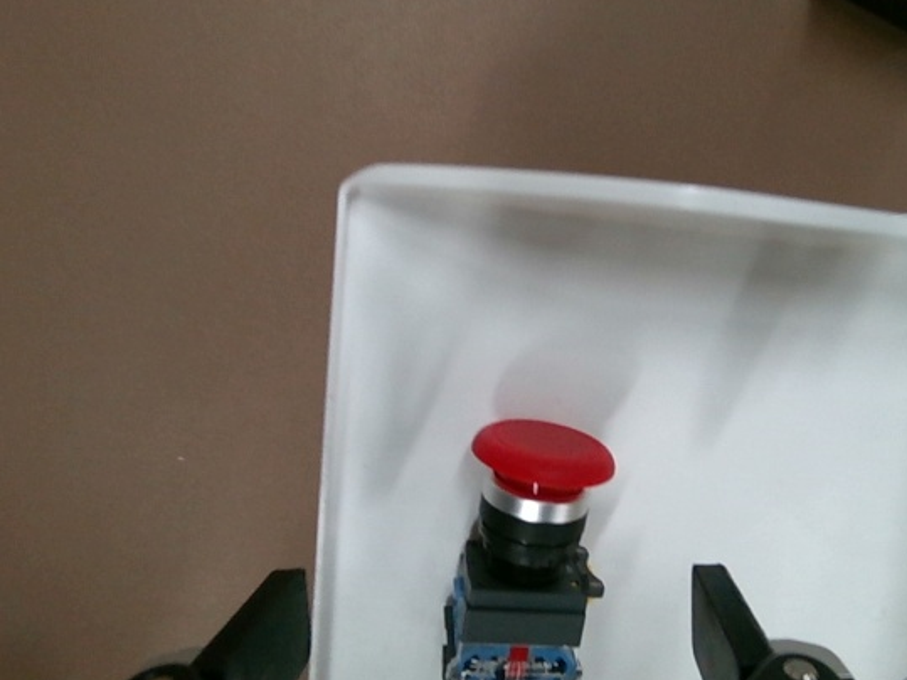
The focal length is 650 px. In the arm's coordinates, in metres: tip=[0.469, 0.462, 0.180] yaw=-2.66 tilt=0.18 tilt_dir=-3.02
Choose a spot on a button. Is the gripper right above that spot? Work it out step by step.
Button: pixel (530, 559)
Spot straight below the gripper: (499, 576)
Error right in the picture ≈ 0.008 m
Error up in the picture ≈ 0.003 m
Picture right, in the arm's axes = (cos(yaw), sin(yaw)) = (cos(-2.66), sin(-2.66)) = (-0.886, -0.463)
Picture up, in the arm's axes = (-sin(yaw), cos(yaw)) = (0.463, -0.886)
Move = error right × picture right + error up × picture up = 0.008 × (-0.886, -0.463) + 0.003 × (0.463, -0.886) = (-0.006, -0.006) m
New position = tip + move = (0.469, 0.462) + (-0.006, -0.006) = (0.463, 0.456) m
Length of the move = √((-0.006)² + (-0.006)²) = 0.008 m
Lined up (within 0.02 m)? 0.008 < 0.02, so yes
